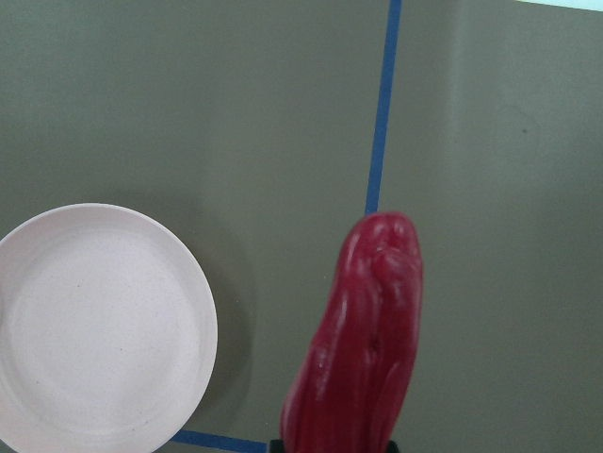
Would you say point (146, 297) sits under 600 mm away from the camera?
yes
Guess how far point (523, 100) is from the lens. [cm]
approximately 37.1 cm
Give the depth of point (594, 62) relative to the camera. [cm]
approximately 37.3 cm
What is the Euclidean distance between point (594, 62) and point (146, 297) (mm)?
approximately 427 mm
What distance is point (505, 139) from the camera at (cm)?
approximately 36.8 cm
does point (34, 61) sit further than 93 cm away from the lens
no
